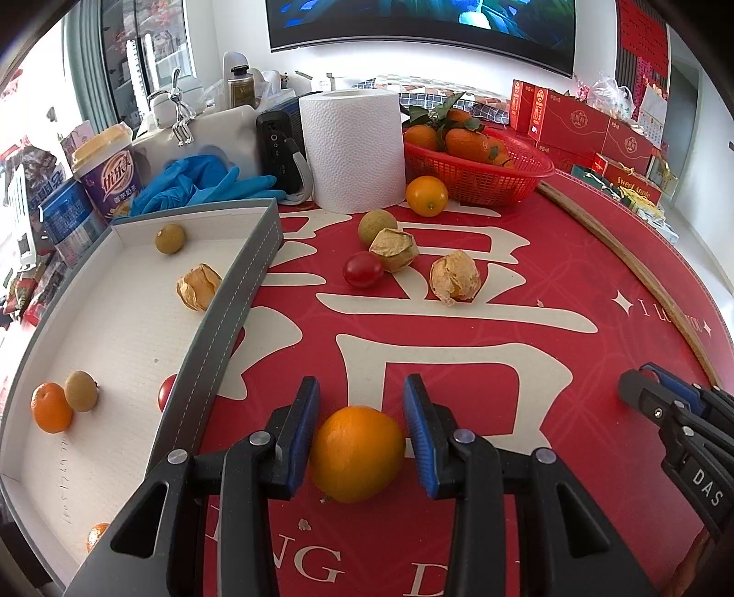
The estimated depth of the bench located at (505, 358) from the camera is 13.4 cm.
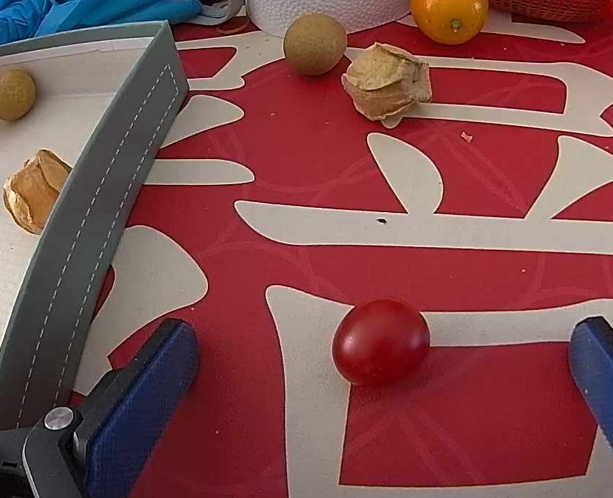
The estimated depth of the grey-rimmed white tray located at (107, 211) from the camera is 13.4 cm.
